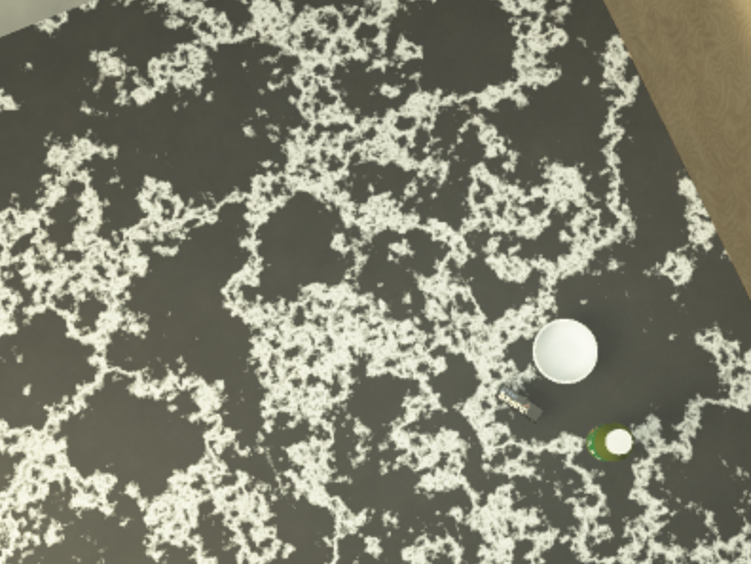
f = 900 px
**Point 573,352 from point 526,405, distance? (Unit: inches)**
3.9

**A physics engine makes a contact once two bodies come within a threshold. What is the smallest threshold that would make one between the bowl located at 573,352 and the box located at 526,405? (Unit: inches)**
1.5

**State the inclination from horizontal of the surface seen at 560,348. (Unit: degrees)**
1

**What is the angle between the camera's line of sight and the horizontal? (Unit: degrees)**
78

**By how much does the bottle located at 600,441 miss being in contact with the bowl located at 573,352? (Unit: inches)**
2.5

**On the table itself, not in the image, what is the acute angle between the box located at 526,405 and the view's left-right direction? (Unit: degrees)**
34

